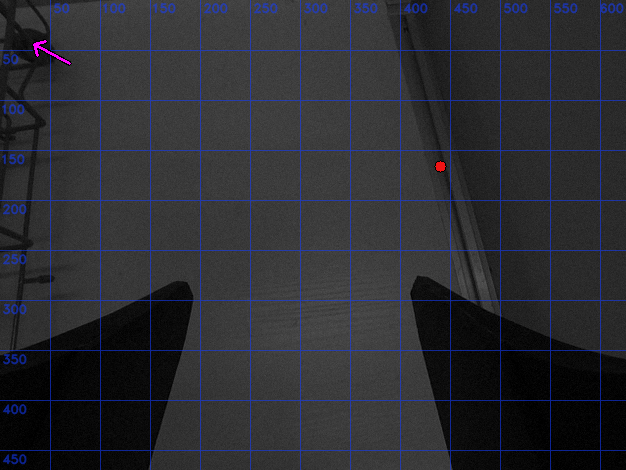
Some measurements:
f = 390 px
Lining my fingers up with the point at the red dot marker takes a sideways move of 5.1 inches right.
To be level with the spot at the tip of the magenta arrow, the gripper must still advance 11.8 inches.
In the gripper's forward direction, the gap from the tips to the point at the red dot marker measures 8.3 inches.
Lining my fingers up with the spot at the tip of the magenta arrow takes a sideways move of 10.4 inches left.
